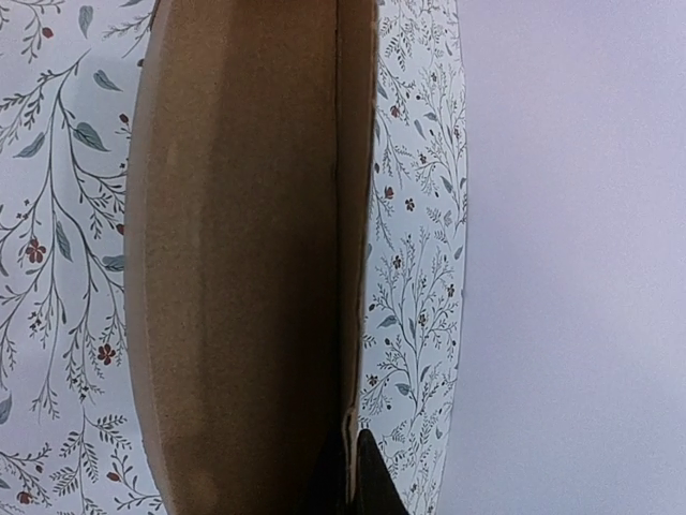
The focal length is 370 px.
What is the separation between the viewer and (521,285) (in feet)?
1.520

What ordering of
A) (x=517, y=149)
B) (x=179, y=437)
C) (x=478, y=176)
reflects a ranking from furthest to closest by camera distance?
(x=478, y=176), (x=517, y=149), (x=179, y=437)

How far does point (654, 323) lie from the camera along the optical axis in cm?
32.1

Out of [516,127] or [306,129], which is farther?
[516,127]

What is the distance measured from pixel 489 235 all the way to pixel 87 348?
0.503 m

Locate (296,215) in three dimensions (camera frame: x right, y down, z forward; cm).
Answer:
(-1.4, -1.1, 10.3)

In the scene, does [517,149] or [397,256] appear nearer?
[397,256]

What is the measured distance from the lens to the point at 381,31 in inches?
16.21

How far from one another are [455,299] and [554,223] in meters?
0.178

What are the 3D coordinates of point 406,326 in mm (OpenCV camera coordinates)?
(75, 86, 435)

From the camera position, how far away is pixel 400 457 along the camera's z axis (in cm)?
7.5

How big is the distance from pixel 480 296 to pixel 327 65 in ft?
1.546

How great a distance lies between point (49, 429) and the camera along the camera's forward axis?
0.182 metres

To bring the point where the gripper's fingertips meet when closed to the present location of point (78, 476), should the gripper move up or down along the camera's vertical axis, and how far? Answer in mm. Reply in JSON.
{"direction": "down", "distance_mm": 115}

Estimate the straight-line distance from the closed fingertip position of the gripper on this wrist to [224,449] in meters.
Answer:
0.036

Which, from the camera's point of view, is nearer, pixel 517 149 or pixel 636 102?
pixel 636 102

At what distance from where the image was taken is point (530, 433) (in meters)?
0.422

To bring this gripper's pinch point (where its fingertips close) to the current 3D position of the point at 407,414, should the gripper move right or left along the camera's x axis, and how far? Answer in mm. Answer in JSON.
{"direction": "right", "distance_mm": 81}

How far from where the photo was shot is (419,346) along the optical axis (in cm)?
45.3

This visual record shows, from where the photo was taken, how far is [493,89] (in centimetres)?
50.8

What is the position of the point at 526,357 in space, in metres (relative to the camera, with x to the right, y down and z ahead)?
(0.249, 0.140, 0.445)

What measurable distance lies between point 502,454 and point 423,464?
0.117 meters

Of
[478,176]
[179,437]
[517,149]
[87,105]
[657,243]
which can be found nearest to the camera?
[179,437]

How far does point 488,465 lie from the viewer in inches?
18.05

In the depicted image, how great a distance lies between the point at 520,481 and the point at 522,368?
17.3 centimetres

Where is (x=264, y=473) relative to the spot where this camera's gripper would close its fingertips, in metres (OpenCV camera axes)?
(-0.026, 0.014, 0.004)

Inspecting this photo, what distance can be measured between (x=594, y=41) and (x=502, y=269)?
371mm
